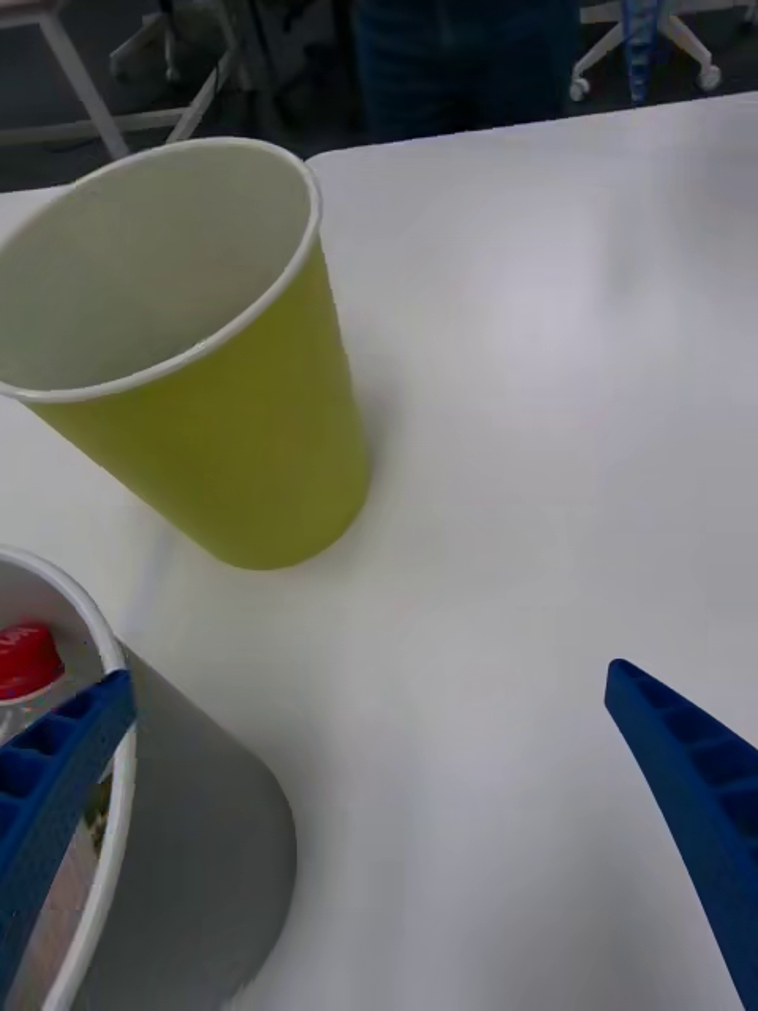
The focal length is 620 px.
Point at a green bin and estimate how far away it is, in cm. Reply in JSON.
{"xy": [236, 425], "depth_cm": 32.1}
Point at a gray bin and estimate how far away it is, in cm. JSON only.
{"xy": [188, 838], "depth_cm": 23.4}
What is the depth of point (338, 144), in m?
2.374
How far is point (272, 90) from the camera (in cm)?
271.7
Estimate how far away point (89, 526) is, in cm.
53.7
